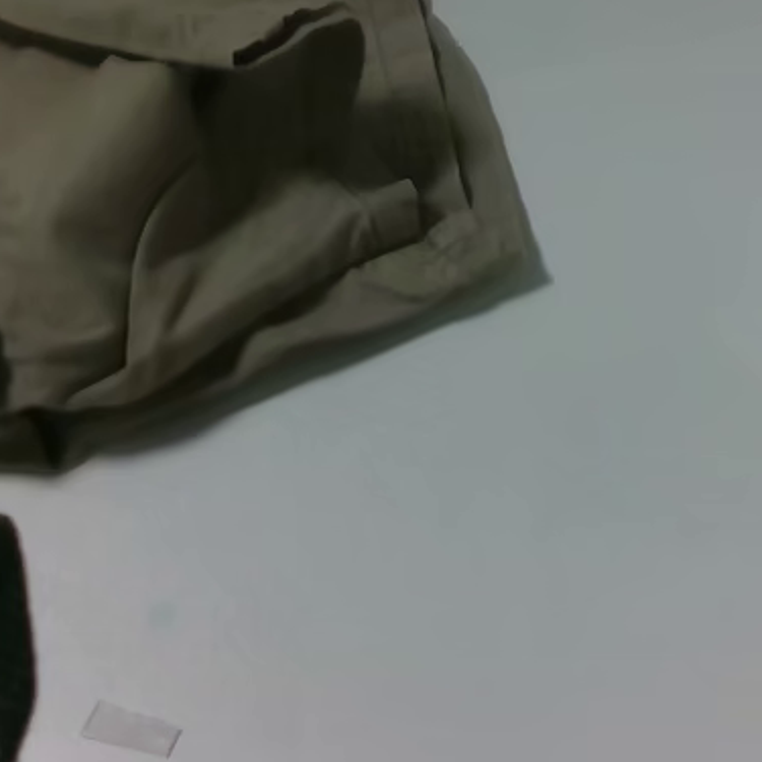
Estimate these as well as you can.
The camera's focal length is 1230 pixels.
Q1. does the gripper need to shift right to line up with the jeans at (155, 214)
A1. no

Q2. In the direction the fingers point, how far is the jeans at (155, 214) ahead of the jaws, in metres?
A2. 0.361 m

